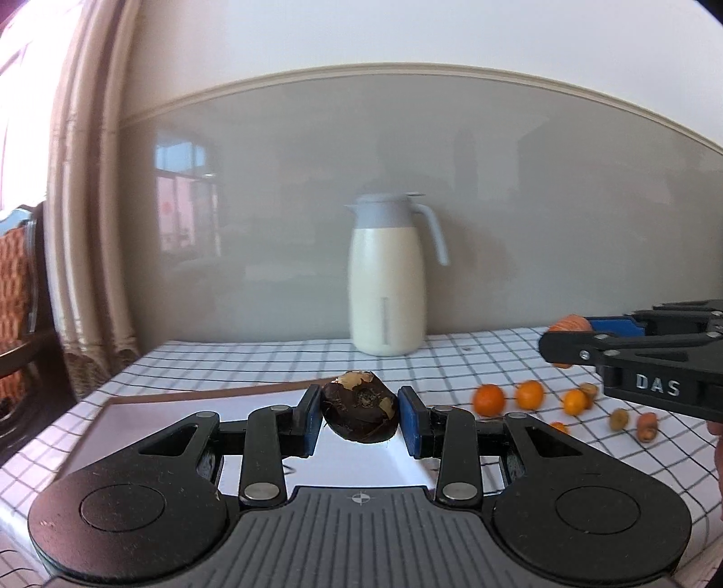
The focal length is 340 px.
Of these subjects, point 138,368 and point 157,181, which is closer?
point 138,368

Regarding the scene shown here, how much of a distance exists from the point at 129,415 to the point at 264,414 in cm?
36.9

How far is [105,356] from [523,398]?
2.674ft

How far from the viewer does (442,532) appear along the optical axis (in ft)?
0.161

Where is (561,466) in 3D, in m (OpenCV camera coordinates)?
(0.046, 0.036, 0.063)

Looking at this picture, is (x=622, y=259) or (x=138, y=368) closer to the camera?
(x=138, y=368)

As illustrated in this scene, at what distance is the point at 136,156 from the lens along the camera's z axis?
2.014ft

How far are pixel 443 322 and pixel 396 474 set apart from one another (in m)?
0.440

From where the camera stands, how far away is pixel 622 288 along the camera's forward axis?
0.666m

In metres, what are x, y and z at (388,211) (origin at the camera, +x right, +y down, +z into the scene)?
(0.044, -0.165, 0.535)

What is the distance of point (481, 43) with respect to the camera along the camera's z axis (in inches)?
21.54

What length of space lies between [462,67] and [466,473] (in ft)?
2.540

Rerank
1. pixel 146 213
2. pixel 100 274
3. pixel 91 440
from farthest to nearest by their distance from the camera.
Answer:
pixel 146 213 > pixel 100 274 > pixel 91 440

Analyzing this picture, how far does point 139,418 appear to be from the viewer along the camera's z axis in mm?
343

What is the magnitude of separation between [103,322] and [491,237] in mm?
872

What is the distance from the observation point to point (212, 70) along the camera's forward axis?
0.574m

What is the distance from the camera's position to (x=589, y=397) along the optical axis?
352 mm

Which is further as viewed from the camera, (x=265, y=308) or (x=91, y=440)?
(x=265, y=308)

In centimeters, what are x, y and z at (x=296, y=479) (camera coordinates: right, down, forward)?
(-6.2, 15.7, 28.9)

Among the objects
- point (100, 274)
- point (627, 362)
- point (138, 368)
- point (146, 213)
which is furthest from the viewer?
point (146, 213)

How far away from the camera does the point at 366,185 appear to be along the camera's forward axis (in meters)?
0.632

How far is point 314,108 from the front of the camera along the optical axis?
1.956 ft

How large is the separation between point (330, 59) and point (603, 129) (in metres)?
0.662
